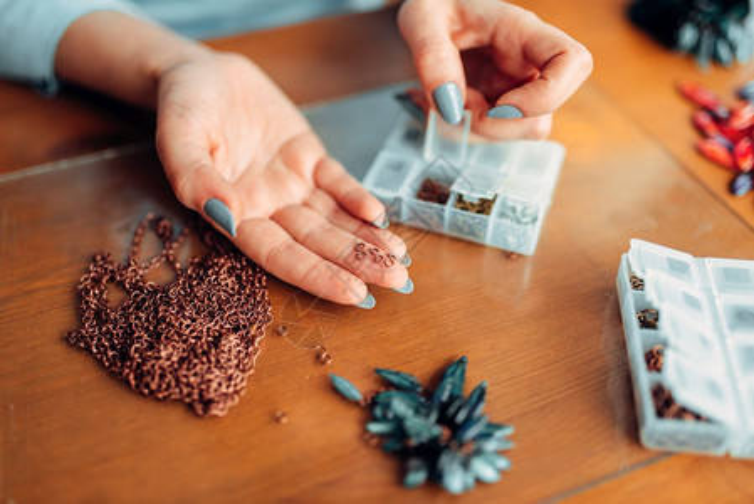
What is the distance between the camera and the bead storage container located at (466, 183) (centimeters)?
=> 50.7 cm
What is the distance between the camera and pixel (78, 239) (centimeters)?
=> 50.8 cm
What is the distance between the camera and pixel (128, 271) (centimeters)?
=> 49.0 cm
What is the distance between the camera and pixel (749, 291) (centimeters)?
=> 46.1 cm
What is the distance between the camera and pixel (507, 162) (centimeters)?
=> 52.9 cm
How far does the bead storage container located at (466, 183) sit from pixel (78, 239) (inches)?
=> 8.0 in
